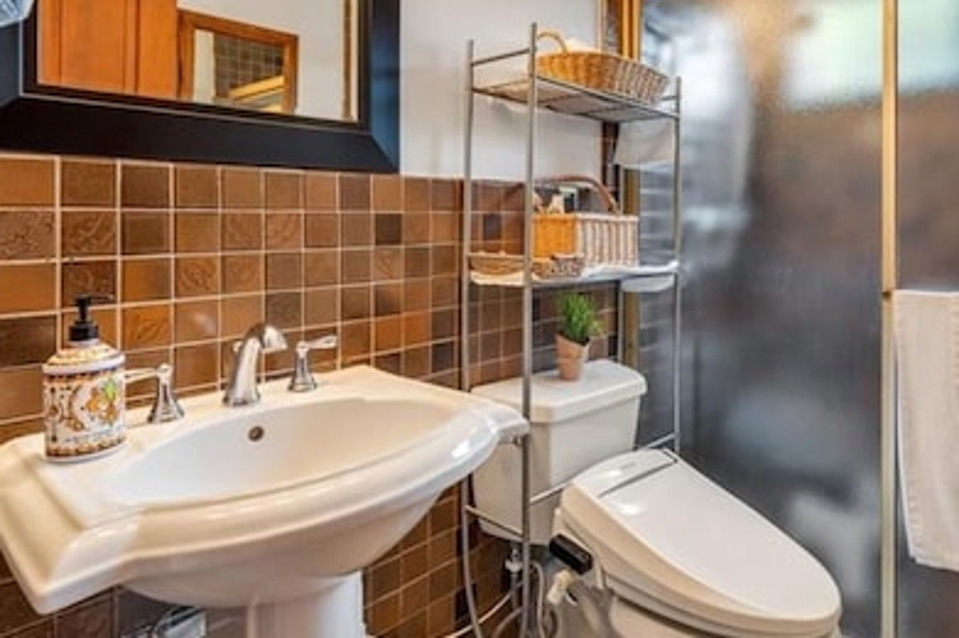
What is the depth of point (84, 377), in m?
0.784
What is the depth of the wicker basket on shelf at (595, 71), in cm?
147.5
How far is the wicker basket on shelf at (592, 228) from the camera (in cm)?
148.8
